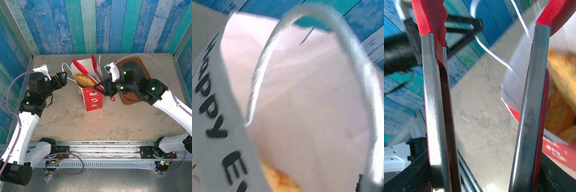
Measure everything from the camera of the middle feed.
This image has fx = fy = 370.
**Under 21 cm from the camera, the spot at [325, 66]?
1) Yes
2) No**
2

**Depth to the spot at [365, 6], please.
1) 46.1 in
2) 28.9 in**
2

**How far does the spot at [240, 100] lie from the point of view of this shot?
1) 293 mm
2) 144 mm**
1

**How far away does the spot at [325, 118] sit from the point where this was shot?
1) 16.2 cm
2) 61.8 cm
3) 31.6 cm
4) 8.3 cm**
3

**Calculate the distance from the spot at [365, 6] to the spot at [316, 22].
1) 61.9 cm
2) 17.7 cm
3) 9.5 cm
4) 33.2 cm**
3

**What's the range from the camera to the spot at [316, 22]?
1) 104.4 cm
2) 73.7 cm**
2

